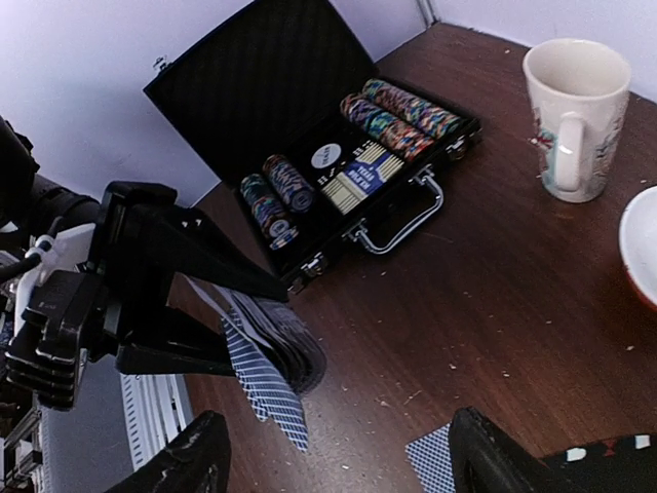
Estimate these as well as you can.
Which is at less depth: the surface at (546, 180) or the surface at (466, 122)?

surface at (546, 180)

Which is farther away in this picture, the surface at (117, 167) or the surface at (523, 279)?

surface at (117, 167)

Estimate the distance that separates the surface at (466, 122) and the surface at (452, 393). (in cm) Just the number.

28.7

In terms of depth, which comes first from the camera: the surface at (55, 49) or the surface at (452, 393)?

surface at (452, 393)

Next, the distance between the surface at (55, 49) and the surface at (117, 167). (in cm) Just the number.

24.9

